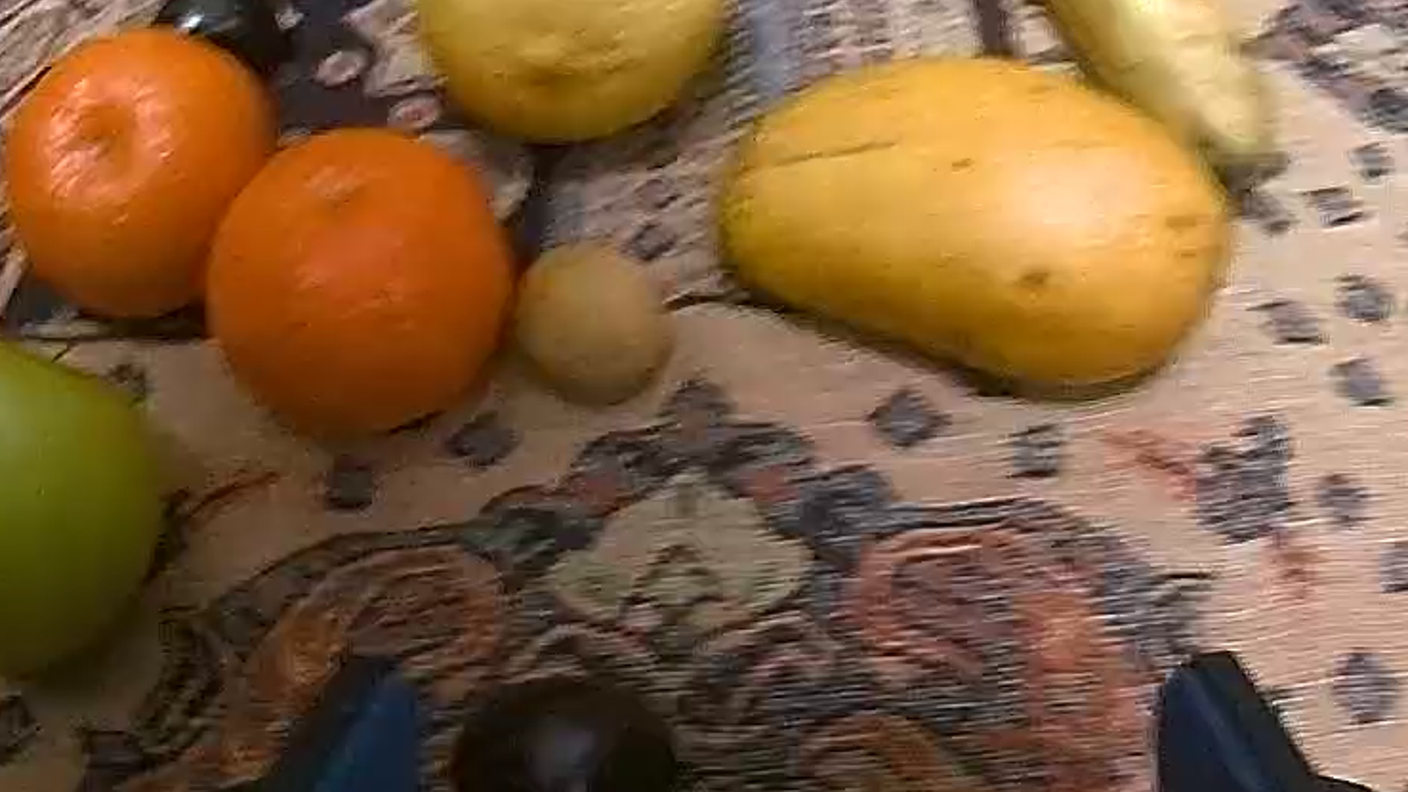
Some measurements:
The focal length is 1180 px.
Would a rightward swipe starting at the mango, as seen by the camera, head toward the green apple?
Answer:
No
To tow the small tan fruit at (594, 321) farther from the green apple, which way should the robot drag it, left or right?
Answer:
Right
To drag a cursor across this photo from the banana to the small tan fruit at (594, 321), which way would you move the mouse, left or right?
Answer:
Left
